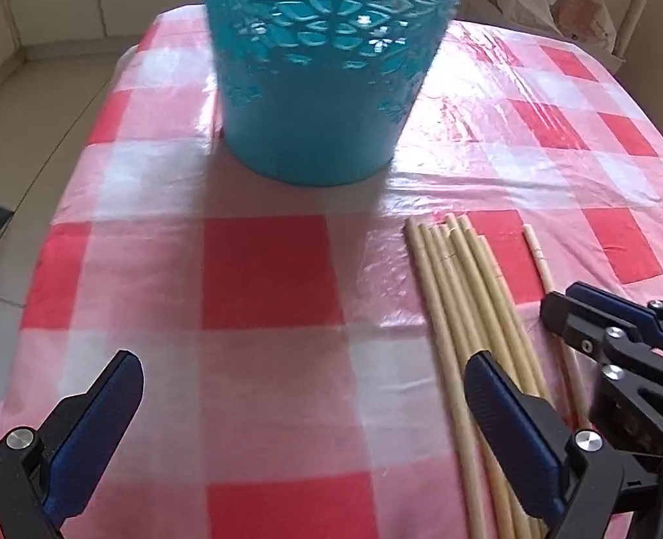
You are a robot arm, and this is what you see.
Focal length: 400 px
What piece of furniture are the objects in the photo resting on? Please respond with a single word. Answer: Table
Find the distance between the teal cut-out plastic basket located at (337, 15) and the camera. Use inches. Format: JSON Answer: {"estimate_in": 4.5}
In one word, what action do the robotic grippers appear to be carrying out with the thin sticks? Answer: Grasping
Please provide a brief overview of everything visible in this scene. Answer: A teal container with a decorative pattern stands on a surface covered with a shiny red-and-white checked cloth. Several thin, light brown sticks lie side by side near it, with one more slightly apart. Black gripper fingers with dark blue pads appear at the lower edges, and another dark gripper is visible on the right.
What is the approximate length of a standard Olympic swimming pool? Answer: 50 metres
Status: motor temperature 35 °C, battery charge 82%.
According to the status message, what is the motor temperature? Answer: 35 °C
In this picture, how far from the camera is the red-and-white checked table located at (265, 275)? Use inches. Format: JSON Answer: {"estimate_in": 6.6}
